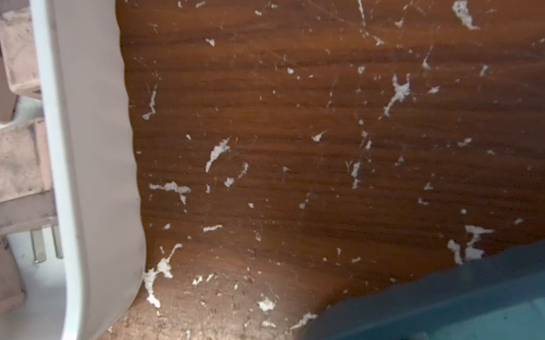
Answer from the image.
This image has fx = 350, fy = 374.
Check: the surface at [414, 54] nearer than 10 cm to camera?
A) Yes
B) No

B

Estimate the distance between the camera and the surface at [249, 250].
A) 9.5 cm
B) 16.7 cm

B

Quick one: depth of the surface at [17, 159]?
A) 15.0 cm
B) 7.9 cm
C) 28.3 cm
D) 53.7 cm

A

The surface at [332, 8] — depth?
A) 26.4 cm
B) 10.5 cm
C) 6.6 cm
D) 16.7 cm

D

camera to the surface at [390, 135] distance pls
A) 16.2 cm
B) 10.4 cm

A

How far back from the lens is the surface at [21, 145]?
A) 15.0 cm
B) 29.7 cm

A

Work out how far the surface at [390, 135] is from the surface at [249, 250].
A) 16.3 cm
B) 3.9 cm
C) 33.2 cm
D) 8.0 cm

D

What's the z-distance of the surface at [482, 134] from the camera?
A) 10.5 cm
B) 23.9 cm
C) 15.8 cm
D) 6.9 cm

C

